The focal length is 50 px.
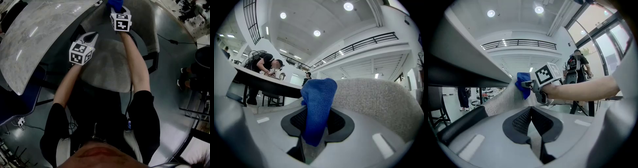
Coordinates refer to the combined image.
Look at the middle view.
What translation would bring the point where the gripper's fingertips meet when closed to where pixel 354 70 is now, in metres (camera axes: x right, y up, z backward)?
(2.511, 0.909, -2.891)

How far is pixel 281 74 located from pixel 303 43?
4685 mm

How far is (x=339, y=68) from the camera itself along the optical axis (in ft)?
9.941

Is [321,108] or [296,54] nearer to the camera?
[321,108]

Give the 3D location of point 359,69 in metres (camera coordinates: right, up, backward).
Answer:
(2.757, 0.865, -2.733)

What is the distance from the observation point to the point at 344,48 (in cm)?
259.0

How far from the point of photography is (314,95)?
0.243 feet

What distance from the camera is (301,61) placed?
8553 mm

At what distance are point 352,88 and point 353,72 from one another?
13.580ft

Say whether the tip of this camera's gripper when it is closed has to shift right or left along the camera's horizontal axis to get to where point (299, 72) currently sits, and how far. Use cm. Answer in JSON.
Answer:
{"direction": "left", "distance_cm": 215.9}

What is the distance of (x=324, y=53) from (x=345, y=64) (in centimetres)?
385.6

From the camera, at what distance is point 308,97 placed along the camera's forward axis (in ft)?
0.247

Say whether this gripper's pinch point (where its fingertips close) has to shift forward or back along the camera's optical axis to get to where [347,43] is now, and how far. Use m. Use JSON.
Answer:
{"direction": "forward", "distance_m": 2.498}

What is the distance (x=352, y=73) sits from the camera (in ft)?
11.268

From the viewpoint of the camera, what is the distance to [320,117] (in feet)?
0.233

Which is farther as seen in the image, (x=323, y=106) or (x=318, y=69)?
(x=318, y=69)

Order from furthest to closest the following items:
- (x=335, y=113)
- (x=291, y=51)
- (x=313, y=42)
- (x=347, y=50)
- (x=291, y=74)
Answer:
(x=291, y=51) → (x=313, y=42) → (x=291, y=74) → (x=347, y=50) → (x=335, y=113)

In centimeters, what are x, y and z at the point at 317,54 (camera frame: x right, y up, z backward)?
(-12.8, 343.9, -563.8)

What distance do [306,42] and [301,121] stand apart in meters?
6.887

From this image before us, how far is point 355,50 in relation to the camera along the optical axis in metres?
1.751

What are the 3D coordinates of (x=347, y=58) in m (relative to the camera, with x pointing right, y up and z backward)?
(1.447, 1.193, -2.121)

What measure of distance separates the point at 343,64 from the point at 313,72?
10.190 feet

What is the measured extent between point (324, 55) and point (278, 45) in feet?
23.942

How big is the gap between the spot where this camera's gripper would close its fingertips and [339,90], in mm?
73

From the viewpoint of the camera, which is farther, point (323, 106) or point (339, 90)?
point (339, 90)

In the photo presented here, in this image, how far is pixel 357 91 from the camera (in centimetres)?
10.1

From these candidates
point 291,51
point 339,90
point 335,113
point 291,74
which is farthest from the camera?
point 291,51
